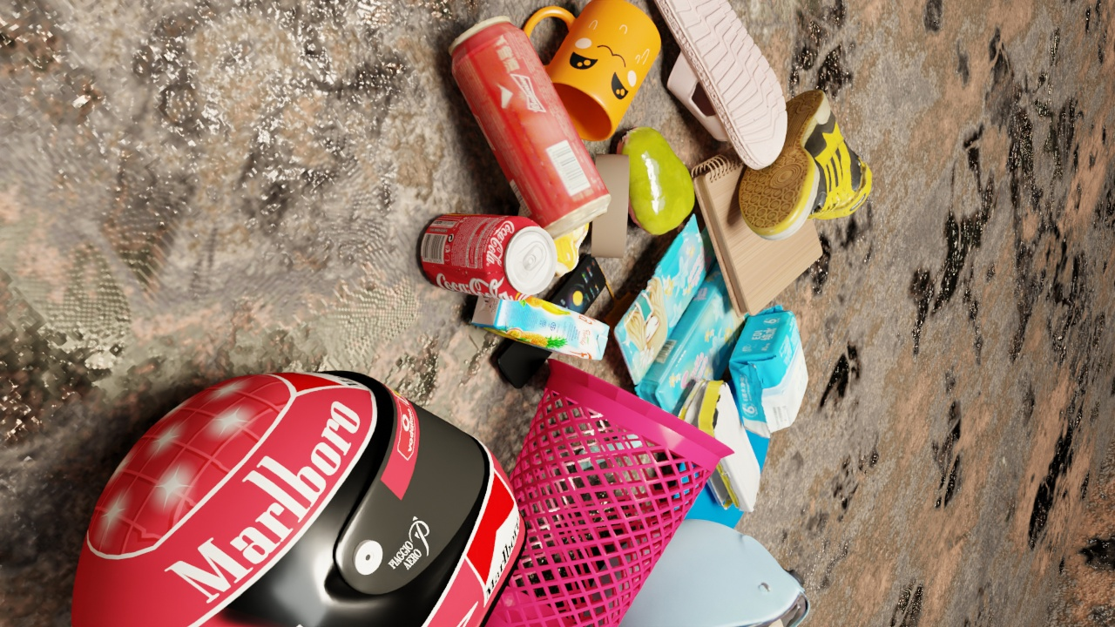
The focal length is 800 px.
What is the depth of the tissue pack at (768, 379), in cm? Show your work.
Edges: (757, 313), (782, 429)
Real size ≈ 13.0 cm
Apparent size = sqrt((782 - 757)^2 + (429 - 313)^2) = 119 px
Distance = focal length * real size / apparent size = 800 * 13.0 / 119 = 87.4 cm
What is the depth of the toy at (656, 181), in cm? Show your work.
Edges: (643, 126), (664, 234)
Real size ≈ 10.8 cm
Apparent size = sqrt((664 - 643)^2 + (234 - 126)^2) = 110 px
Distance = focal length * real size / apparent size = 800 * 10.8 / 110 = 78.5 cm
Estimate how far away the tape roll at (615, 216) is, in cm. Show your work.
Edges: (613, 154), (607, 258)
Real size ≈ 9.5 cm
Apparent size = sqrt((613 - 607)^2 + (258 - 154)^2) = 104 px
Distance = focal length * real size / apparent size = 800 * 9.5 / 104 = 73.1 cm
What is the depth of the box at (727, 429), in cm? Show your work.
Edges: (697, 382), (747, 511)
Real size ≈ 15.2 cm
Apparent size = sqrt((747 - 697)^2 + (511 - 382)^2) = 138 px
Distance = focal length * real size / apparent size = 800 * 15.2 / 138 = 88.1 cm
